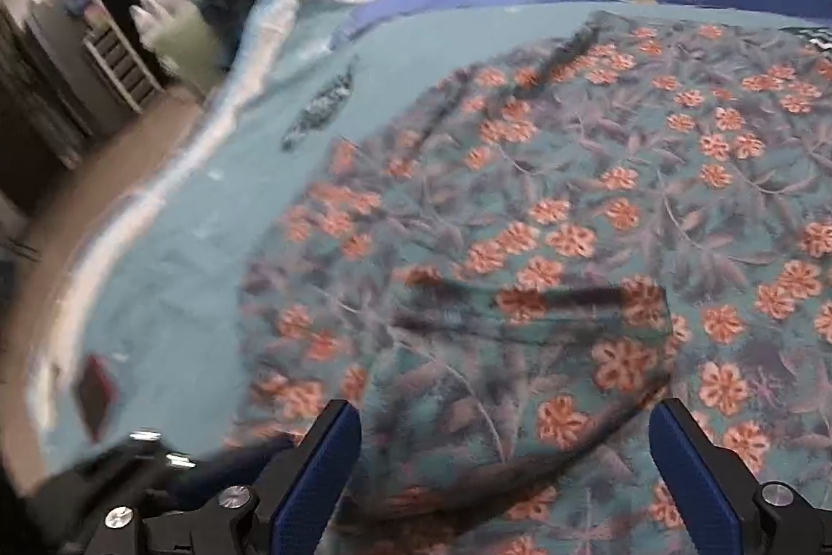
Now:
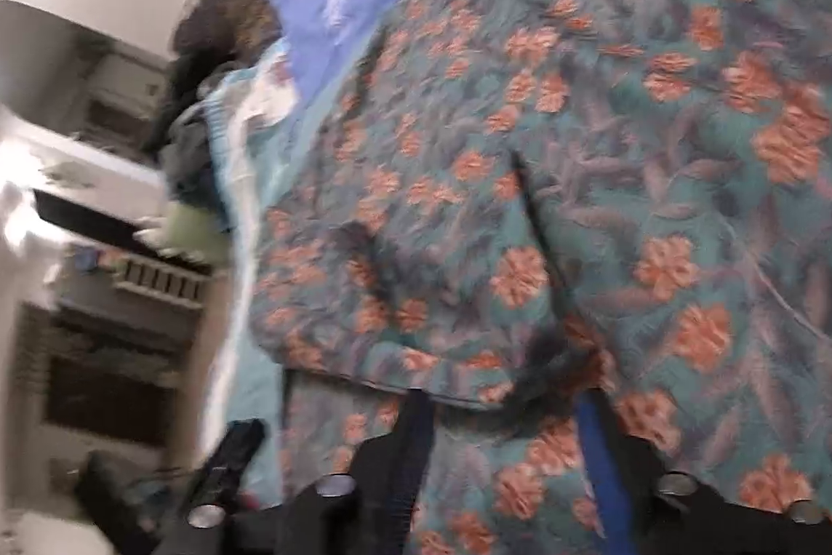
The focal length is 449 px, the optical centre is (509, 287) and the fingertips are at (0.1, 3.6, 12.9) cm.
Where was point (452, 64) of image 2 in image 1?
[705, 162]
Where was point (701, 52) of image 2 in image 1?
out of view
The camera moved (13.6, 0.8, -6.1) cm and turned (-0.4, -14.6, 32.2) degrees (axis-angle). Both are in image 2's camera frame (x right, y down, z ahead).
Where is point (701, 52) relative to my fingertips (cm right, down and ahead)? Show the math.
Same point in image 1: out of view, so can't triangulate
Depth by eye ≈ 12.0 cm
Right of the camera ≈ 6.1 cm
Down from the camera ≈ -7.5 cm
From the fingertips = (right, down, depth) - fingertips = (6.1, -7.5, 12.0) - (0.1, 3.6, 12.9) = (6.0, -11.1, -0.9) cm
Between the fingers? no
